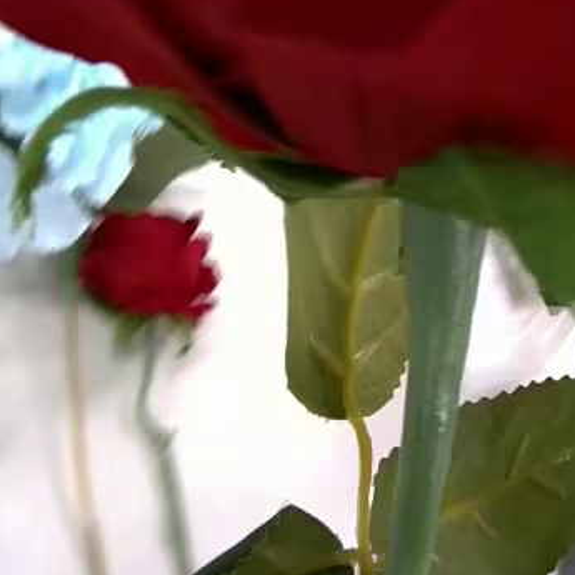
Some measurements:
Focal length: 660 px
**What's the minimum gripper opening that fits around the red rose @ [137, 264] (centimetres)? Tell me briefly.**
Around 8 cm, I'd say.

**Which one is closer up, the stem @ [162, 442] or the blue bloom? Tell me briefly.**
Pretty sure it's the blue bloom.

**Distance of the red rose @ [137, 264] from the lens (centimetres)? Tell me briefly.**
37 cm, roughly.

